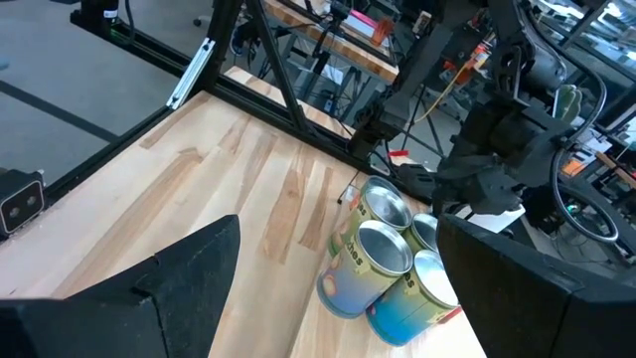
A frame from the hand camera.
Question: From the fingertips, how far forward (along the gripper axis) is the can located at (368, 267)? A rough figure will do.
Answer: That'd be 18 centimeters.

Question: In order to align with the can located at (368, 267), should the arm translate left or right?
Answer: My answer: right.

